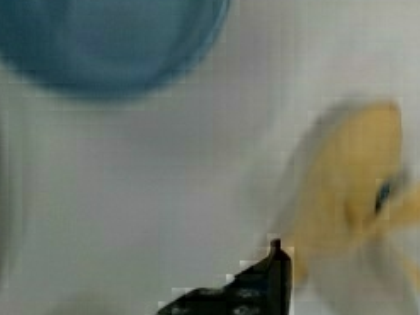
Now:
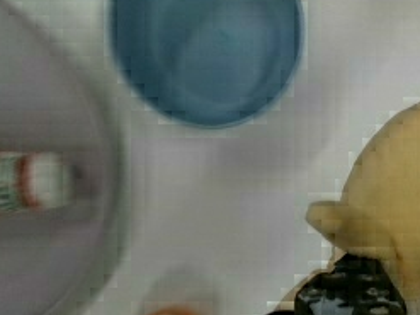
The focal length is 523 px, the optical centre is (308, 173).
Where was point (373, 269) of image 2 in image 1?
on the gripper
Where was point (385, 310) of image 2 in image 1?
on the gripper
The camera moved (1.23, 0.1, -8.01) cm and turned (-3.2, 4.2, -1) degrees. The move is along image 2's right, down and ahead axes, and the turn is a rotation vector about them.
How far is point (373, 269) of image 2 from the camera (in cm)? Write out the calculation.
In image 1: it moves with the camera, so can't triangulate
Estimated depth ≈ 14.1 cm
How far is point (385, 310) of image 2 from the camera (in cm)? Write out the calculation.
In image 1: it moves with the camera, so can't triangulate
Estimated depth ≈ 11.5 cm
